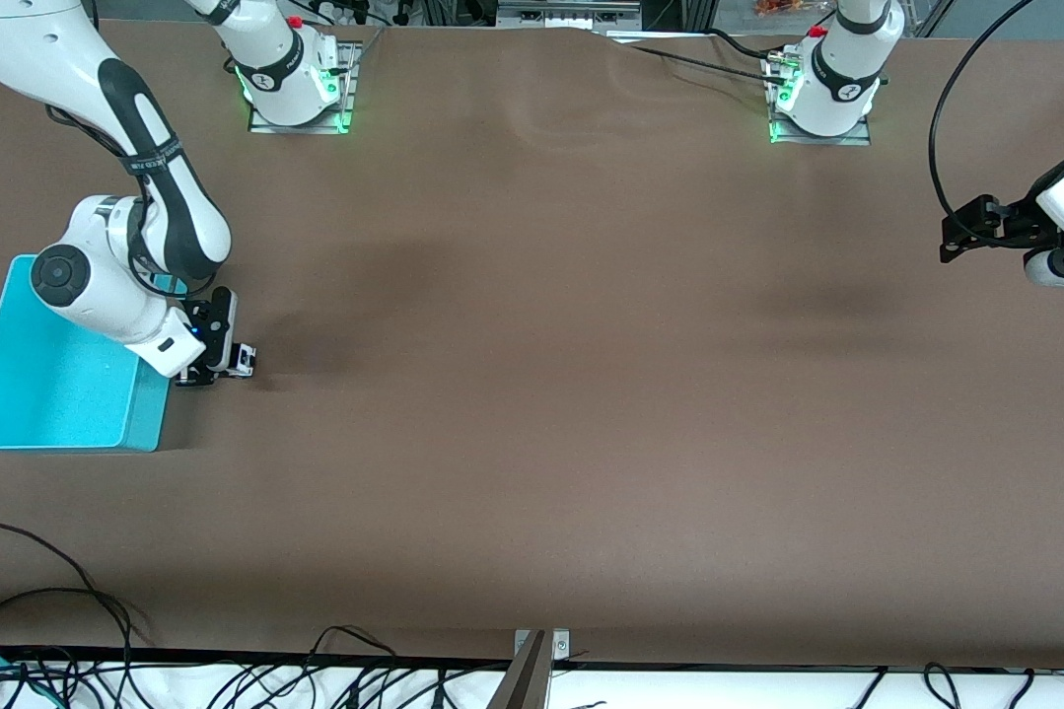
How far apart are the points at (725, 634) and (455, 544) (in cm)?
43.1
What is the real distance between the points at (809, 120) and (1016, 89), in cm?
45.1
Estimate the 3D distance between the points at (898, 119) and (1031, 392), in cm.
56.6
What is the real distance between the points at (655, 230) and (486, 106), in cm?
41.2
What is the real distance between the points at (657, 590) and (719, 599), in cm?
9.5
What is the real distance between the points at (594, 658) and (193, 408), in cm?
76.5
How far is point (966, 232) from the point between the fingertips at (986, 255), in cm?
9.8
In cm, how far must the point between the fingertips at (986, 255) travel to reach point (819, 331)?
43.1
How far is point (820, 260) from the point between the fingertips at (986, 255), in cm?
47.3
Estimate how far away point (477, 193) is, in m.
1.205
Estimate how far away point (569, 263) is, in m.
1.161
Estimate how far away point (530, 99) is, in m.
1.261
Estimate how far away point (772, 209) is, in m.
1.191
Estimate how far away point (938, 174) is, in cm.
121.6
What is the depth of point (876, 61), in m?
1.088
